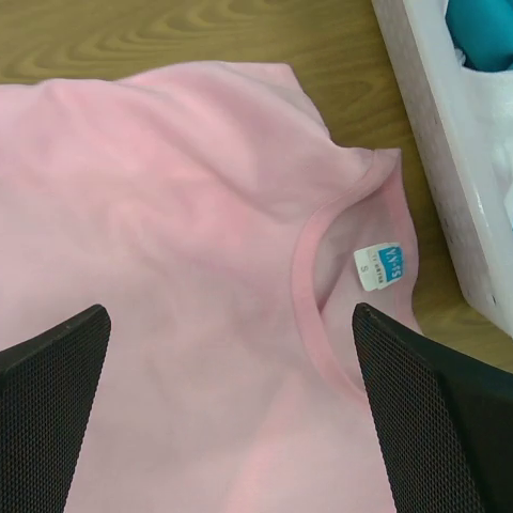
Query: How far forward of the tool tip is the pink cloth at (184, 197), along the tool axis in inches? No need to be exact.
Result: 5
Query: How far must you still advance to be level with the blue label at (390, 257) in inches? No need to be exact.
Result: 3
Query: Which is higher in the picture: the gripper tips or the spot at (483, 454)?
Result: the gripper tips
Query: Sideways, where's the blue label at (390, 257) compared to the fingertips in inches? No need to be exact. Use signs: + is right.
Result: 4
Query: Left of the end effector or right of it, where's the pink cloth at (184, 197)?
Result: left
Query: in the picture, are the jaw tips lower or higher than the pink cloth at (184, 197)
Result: lower
